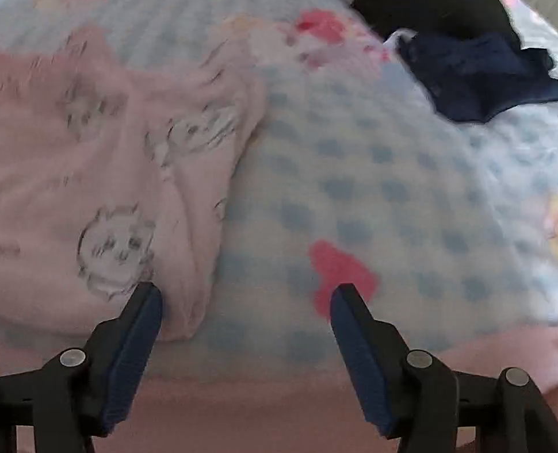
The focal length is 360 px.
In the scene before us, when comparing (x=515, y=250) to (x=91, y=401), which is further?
(x=515, y=250)

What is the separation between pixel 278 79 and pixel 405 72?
0.156 metres

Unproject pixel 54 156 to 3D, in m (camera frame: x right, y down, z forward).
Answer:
(-0.107, -0.032, 0.143)

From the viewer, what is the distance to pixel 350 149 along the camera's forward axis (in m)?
0.194

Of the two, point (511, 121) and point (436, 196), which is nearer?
point (436, 196)

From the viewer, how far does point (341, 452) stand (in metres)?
0.113

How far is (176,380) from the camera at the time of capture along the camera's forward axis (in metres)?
0.116

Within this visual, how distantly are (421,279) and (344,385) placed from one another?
6.0 cm

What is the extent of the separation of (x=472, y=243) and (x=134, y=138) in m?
0.180

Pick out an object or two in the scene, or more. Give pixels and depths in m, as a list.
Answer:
- blanket [389,169]: 0.190 m

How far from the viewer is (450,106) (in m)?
0.273

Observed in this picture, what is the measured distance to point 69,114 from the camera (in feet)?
0.507

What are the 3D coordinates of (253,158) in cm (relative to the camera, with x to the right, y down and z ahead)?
(-1.2, -3.4, 17.6)

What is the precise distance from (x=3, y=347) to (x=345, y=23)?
0.438 meters

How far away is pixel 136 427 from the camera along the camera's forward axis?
0.105m

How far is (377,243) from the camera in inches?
6.25

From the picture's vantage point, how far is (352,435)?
0.380 feet

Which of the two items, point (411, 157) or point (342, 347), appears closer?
point (342, 347)
